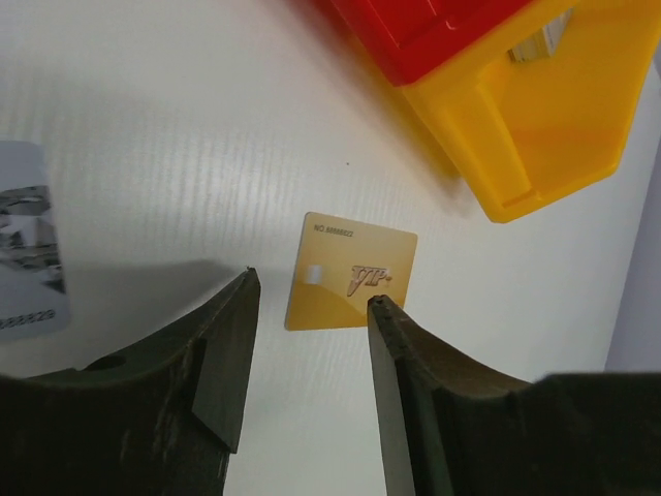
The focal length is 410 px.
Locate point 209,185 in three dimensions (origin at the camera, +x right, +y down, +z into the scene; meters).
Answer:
(-0.044, -0.024, 0.142)

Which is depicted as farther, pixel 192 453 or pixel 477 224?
pixel 477 224

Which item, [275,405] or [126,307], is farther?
[275,405]

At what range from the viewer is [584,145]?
0.223 metres

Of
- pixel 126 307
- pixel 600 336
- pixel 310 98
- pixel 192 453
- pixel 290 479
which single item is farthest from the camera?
pixel 600 336

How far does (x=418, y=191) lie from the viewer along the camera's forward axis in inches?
8.97

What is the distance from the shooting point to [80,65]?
0.109 m

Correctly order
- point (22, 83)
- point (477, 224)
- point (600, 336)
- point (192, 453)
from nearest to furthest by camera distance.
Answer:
point (192, 453)
point (22, 83)
point (477, 224)
point (600, 336)

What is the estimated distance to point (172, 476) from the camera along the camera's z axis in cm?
7.1

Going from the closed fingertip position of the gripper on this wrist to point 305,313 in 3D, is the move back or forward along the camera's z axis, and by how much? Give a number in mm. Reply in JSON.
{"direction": "forward", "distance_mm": 36}

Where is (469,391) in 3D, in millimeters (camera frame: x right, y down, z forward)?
(21, 21, 61)

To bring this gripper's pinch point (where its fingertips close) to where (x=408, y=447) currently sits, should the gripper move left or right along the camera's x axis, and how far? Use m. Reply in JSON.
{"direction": "right", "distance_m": 0.021}

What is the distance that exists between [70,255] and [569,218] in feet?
1.436

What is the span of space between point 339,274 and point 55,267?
11.6 cm

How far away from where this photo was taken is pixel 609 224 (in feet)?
1.729

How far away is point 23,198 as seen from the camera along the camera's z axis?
0.107 metres

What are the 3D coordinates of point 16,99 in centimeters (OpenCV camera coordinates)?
(-8.1, -3.9, 10.2)

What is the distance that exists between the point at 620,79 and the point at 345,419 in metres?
0.246

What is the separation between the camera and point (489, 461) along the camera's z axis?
1.89 inches

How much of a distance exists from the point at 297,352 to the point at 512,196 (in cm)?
14.7

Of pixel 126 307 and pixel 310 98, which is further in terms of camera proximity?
pixel 310 98

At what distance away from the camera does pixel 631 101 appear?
22.0cm

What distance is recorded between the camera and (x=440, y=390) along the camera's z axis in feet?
0.200

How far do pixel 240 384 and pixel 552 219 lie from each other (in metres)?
0.358

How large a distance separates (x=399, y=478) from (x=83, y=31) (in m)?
0.139

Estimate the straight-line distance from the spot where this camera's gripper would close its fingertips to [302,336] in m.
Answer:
0.043

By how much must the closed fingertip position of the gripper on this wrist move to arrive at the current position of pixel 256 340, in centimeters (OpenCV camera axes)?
(-2.6, 1.8, 2.0)
